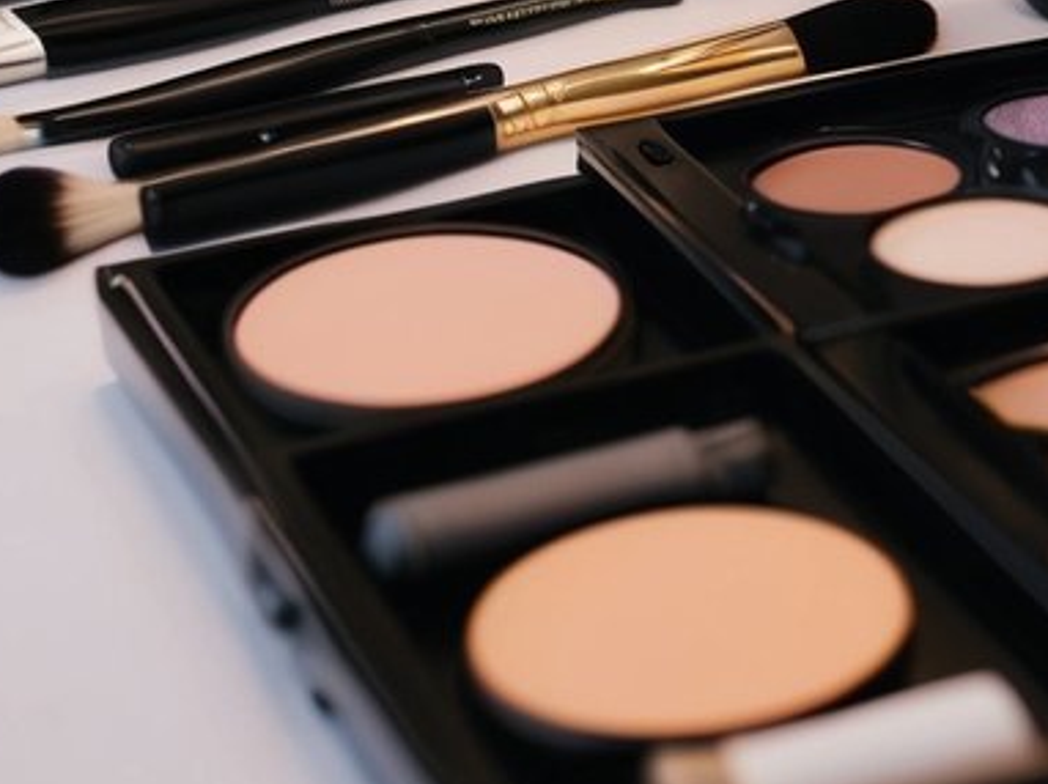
The distance from the open eyeshadow palette at pixel column 898, row 519 to the round powder compact at pixel column 687, row 626 is 0.037 metres.
The real-world length of the round powder compact at pixel column 687, row 626 comes to approximately 0.062 metres.
Measured from the camera, the farther of the makeup brush at pixel column 432, row 135 and the open eyeshadow palette at pixel column 898, row 519 is the makeup brush.
As far as I can tell, the round powder compact at pixel column 687, row 626 is 0.651 metres from the camera.
